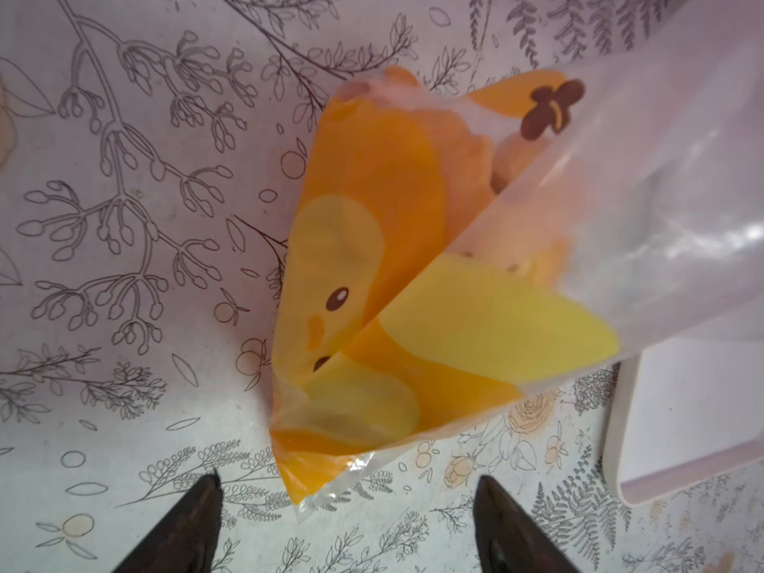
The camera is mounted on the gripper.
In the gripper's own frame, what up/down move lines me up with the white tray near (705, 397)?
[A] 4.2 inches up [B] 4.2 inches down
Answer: [B] 4.2 inches down
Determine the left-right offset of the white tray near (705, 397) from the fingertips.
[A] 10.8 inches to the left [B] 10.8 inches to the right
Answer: [B] 10.8 inches to the right
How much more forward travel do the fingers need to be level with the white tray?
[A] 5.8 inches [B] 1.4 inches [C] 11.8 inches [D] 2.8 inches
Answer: [A] 5.8 inches
